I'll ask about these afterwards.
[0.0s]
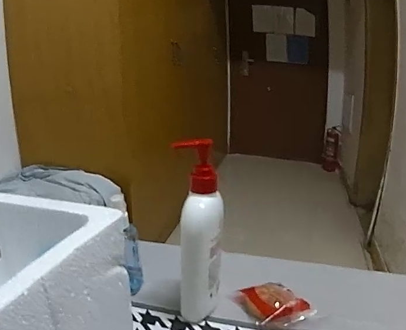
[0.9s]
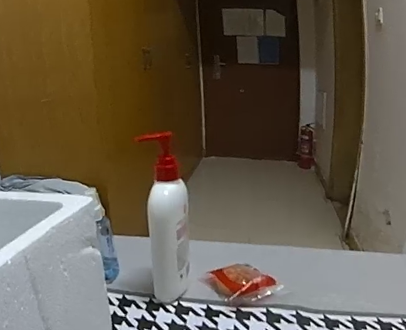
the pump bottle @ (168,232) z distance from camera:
0.39 meters.
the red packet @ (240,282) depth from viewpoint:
0.42 meters.
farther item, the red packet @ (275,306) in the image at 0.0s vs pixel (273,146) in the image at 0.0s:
Pixel (273,146) in the image at 0.0s.
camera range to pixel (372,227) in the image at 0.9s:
1.69 meters.
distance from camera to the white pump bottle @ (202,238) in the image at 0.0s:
0.35 meters.
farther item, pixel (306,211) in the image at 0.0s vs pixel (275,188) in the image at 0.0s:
Pixel (275,188) in the image at 0.0s.
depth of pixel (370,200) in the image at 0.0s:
2.68 meters.
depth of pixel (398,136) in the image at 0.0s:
1.75 meters.
